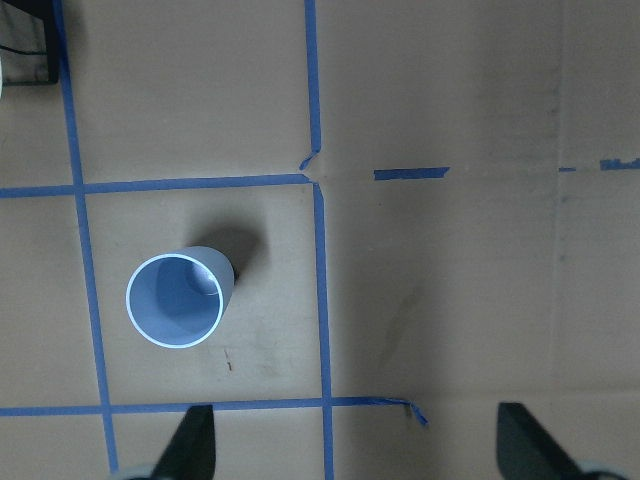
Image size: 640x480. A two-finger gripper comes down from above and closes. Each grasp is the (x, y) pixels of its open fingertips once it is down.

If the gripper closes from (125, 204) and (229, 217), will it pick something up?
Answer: No

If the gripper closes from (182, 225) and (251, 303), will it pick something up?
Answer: No

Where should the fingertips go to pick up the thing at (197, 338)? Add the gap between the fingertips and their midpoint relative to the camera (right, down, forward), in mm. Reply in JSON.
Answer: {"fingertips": [[150, 253], [221, 329]], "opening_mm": 90, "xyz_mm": [-121, 46, 406]}

